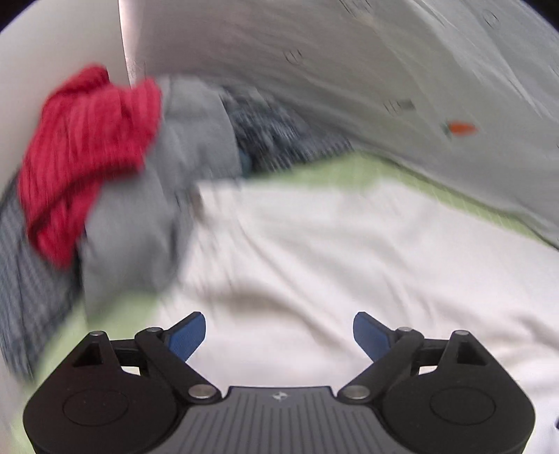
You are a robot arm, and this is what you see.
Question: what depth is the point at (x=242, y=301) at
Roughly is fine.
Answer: Its depth is about 25 centimetres.

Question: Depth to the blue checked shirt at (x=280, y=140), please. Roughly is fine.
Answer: Estimated at 33 centimetres.

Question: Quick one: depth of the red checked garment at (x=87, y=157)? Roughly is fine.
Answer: That's 20 centimetres.

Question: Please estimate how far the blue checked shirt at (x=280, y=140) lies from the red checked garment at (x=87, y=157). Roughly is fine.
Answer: It's about 24 centimetres.

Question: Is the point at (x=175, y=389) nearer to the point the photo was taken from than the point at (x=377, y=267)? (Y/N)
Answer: Y

